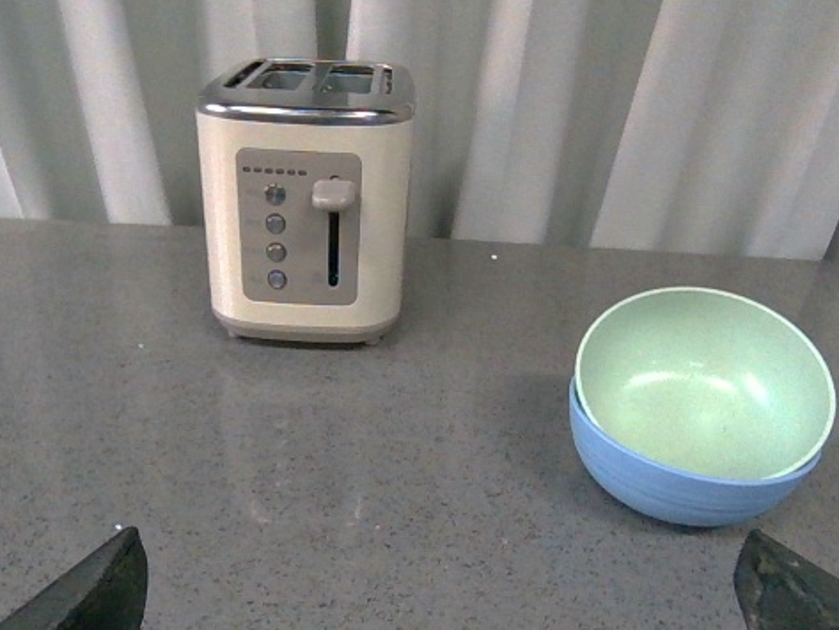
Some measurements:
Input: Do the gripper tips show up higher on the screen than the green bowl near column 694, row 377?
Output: No.
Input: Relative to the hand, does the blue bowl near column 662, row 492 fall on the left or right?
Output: right
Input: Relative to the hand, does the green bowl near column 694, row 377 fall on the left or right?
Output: right
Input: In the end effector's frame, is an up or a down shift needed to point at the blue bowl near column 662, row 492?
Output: Move down.
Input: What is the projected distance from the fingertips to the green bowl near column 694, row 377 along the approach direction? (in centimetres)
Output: I'd say 31.6 centimetres.
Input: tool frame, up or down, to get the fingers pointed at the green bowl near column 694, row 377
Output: Move down.
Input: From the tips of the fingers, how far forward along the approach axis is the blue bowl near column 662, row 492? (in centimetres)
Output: 20.8 centimetres more.
